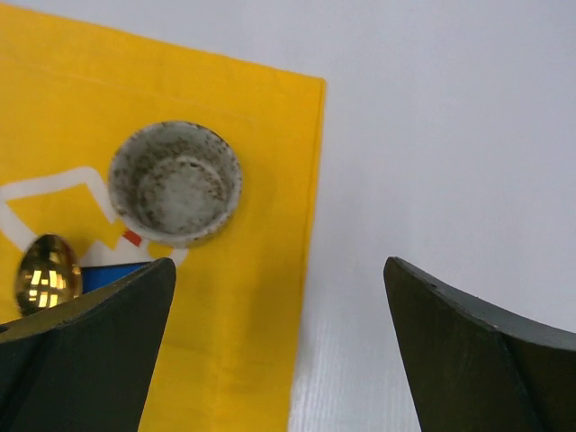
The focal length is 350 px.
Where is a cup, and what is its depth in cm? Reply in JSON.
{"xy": [175, 183], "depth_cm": 22.8}
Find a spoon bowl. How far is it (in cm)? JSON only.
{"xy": [47, 273], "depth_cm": 18.5}
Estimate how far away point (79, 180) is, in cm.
22.1
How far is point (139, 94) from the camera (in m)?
0.24
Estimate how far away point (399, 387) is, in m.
0.23
